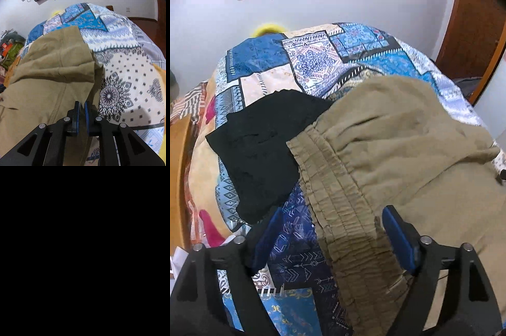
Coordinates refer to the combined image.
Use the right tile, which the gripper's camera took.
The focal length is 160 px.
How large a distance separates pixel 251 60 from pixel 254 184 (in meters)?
0.40

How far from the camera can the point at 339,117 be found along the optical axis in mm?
209

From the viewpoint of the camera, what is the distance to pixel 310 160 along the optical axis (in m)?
0.20

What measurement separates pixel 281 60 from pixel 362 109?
376 mm

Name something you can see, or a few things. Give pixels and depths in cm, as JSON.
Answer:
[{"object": "black garment", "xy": [262, 155], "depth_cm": 26.6}, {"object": "elastic waistband", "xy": [339, 212], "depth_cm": 15.1}, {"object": "patterned bedspread", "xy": [306, 59], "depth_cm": 40.8}]

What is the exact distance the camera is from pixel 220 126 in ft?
0.93

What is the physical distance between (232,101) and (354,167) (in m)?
0.36

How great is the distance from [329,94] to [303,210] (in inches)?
11.03

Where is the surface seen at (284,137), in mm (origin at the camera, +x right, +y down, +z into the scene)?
(-101, -58, 289)

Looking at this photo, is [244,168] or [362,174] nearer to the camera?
[362,174]

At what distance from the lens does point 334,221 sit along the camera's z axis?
0.15 m

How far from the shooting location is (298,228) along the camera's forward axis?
6.55 inches

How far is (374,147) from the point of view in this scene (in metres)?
0.17

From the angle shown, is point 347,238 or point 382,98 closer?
point 347,238

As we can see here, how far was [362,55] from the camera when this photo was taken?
1.428 ft

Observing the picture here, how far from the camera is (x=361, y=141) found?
0.18m

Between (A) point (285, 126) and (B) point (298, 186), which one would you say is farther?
(A) point (285, 126)

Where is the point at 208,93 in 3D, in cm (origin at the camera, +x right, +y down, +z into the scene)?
(-43.9, -25.5, 36.3)
